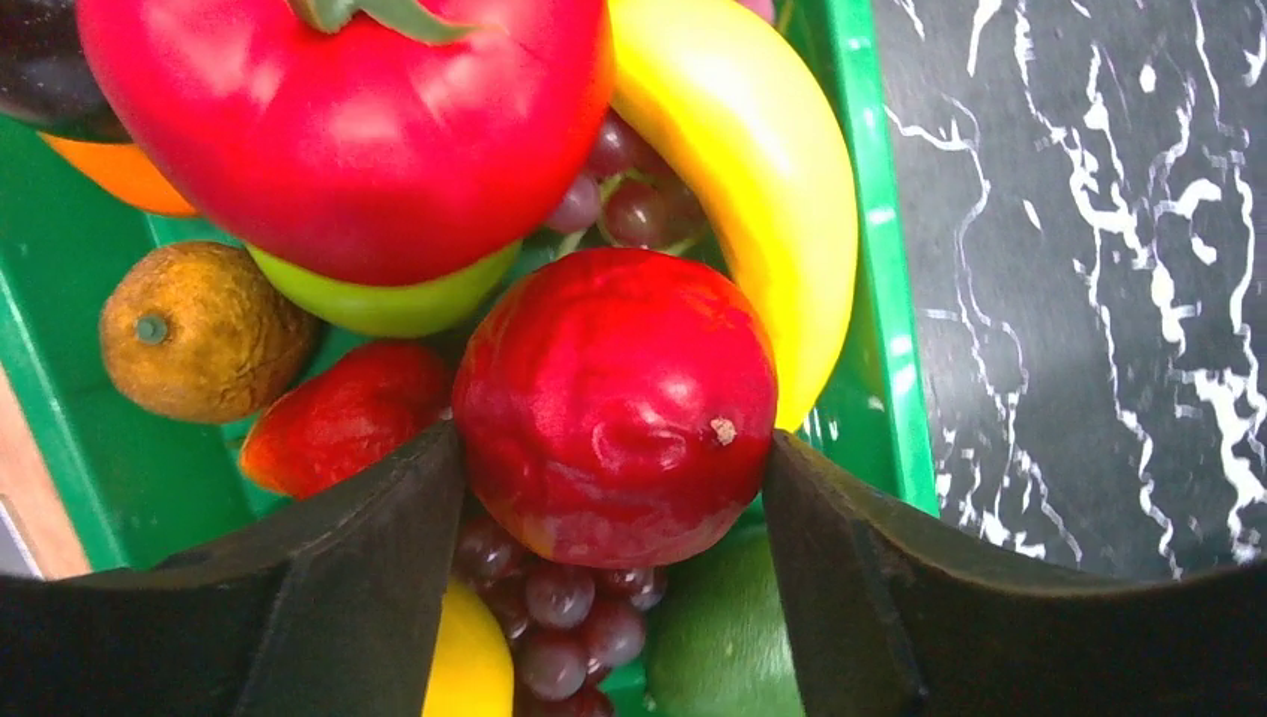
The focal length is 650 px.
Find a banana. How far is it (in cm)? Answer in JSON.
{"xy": [719, 97], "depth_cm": 13.7}
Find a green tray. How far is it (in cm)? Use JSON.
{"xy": [156, 492], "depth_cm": 19.8}
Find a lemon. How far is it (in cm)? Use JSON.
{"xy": [472, 668], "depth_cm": 16.1}
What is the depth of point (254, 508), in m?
0.240
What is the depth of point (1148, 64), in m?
0.227
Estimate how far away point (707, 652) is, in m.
0.203
